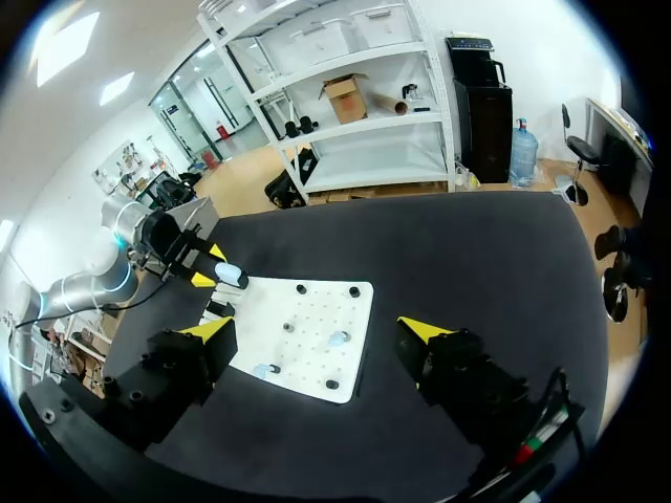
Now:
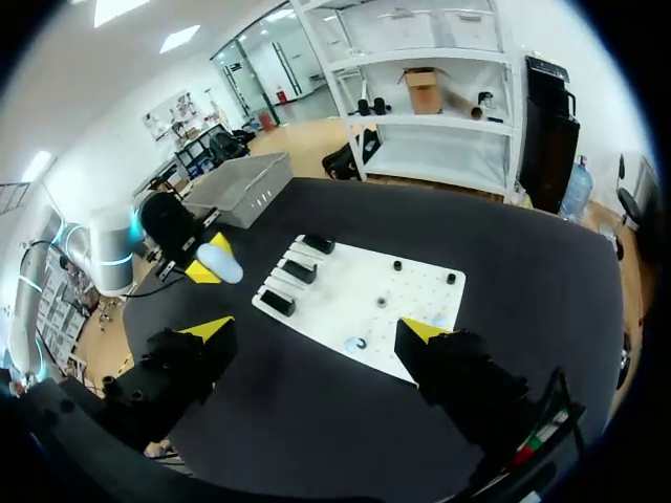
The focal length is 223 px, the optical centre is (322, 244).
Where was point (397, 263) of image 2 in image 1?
[300, 286]
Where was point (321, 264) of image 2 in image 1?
[238, 300]
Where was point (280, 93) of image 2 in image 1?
[220, 128]
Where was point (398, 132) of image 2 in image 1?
[332, 145]
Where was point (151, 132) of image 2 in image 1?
[102, 188]
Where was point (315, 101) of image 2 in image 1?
[253, 130]
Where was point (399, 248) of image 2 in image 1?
[305, 270]
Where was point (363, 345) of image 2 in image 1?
[275, 369]
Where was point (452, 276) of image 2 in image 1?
[354, 288]
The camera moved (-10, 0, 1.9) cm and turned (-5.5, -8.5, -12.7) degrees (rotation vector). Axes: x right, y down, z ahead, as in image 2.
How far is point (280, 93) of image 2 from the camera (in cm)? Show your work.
Match in image 1: (220, 128)
Lens distortion: too large to triangulate
Depth ≈ 335.7 cm
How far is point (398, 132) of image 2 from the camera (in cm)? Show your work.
Match in image 1: (332, 145)
Lens distortion: too large to triangulate
Depth ≈ 169.1 cm
